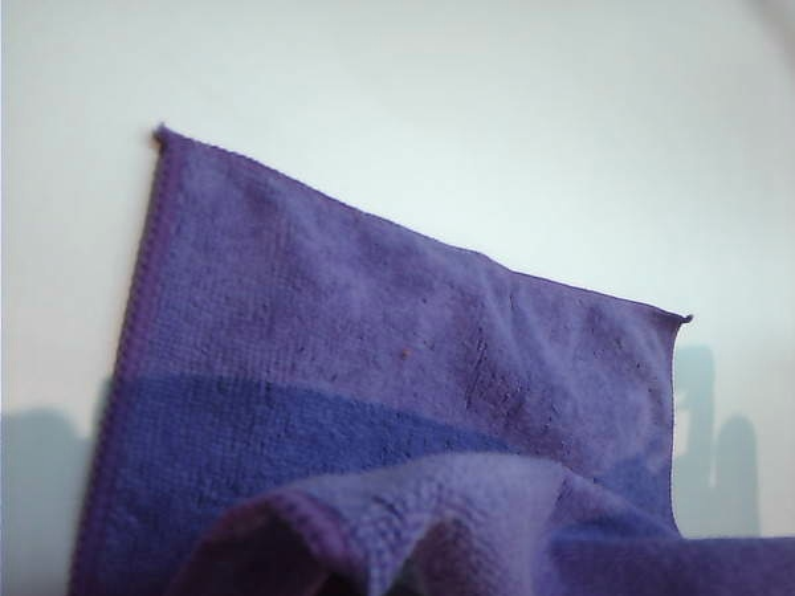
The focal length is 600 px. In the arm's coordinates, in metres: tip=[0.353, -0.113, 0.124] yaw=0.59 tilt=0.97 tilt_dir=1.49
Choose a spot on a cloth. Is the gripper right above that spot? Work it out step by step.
Cloth: at (369, 427)
Where the gripper would land: (188, 510)
Error right in the image ≈ 0.057 m
Error up in the image ≈ 0.022 m
Image right, in the arm's axes = (cos(yaw), sin(yaw)) = (cos(0.59), sin(0.59)) = (0.831, 0.556)
Image up, in the arm's axes = (-sin(yaw), cos(yaw)) = (-0.556, 0.831)
Move = error right · image right + error up · image up = 0.057 · (0.831, 0.556) + 0.022 · (-0.556, 0.831) = (0.035, 0.050) m
Target = tip + move = (0.353, -0.113) + (0.035, 0.050) = (0.388, -0.063) m
Distance to move = √(0.035² + 0.050²) = 0.061 m
Lined up (within 0.02 m)? 0.061 ≥ 0.02, so no
